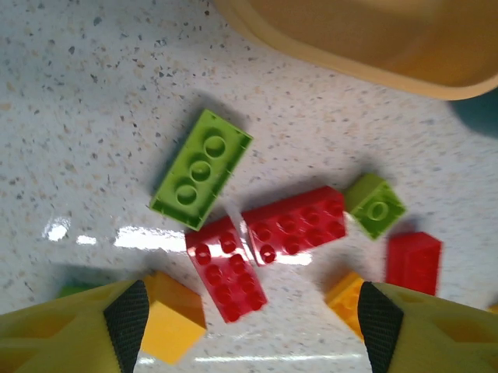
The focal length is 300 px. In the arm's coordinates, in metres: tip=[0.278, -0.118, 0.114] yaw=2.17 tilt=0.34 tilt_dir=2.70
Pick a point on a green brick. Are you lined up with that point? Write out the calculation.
Green brick: at (213, 149)
Going straight down, the gripper lands at: (208, 200)
Offset right in the image ≈ 0.004 m
Offset up in the image ≈ 0.030 m
Image right, in the arm's axes = (cos(yaw), sin(yaw)) = (cos(2.17), sin(2.17)) = (-0.564, 0.826)
Image up, in the arm's axes = (-sin(yaw), cos(yaw)) = (-0.826, -0.564)
Move = offset right * image right + offset up * image up = 0.004 * (-0.564, 0.826) + 0.030 * (-0.826, -0.564) = (-0.027, -0.014) m
Target = tip + move = (0.278, -0.118) + (-0.027, -0.014) = (0.251, -0.132) m
Length of the move = sqrt((-0.027)^2 + (-0.014)^2) = 0.030 m
Lined up (within 0.02 m)? 0.030 >= 0.02, so no
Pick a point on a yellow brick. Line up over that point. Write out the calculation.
Yellow brick: at (175, 326)
Going straight down, the gripper lands at: (208, 200)
Offset right in the image ≈ -0.025 m
Offset up in the image ≈ -0.068 m
Image right, in the arm's axes = (cos(yaw), sin(yaw)) = (cos(2.17), sin(2.17)) = (-0.564, 0.826)
Image up, in the arm's axes = (-sin(yaw), cos(yaw)) = (-0.826, -0.564)
Move = offset right * image right + offset up * image up = -0.025 * (-0.564, 0.826) + (-0.068) * (-0.826, -0.564) = (0.070, 0.018) m
Target = tip + move = (0.278, -0.118) + (0.070, 0.018) = (0.348, -0.100) m
Length of the move = sqrt(0.070^2 + 0.018^2) = 0.072 m
Already lined up (within 0.02 m)? 0.072 >= 0.02, so no
